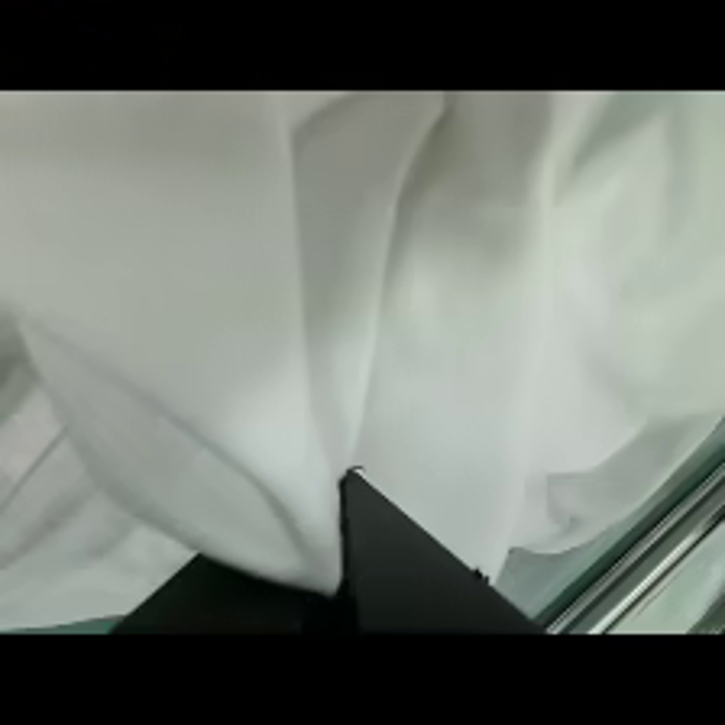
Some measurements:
**How much larger is the depth of pixel (x=593, y=610) than that of pixel (x=59, y=474), in millimeters? Answer in JSON.**
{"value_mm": 163}

**I need to know which is nearer the camera, pixel (x=691, y=568) or pixel (x=21, y=519). Answer in JSON.**
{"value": "pixel (x=21, y=519)"}

**Pixel (x=21, y=587): less than 100mm from camera? Answer in JSON.**
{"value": false}

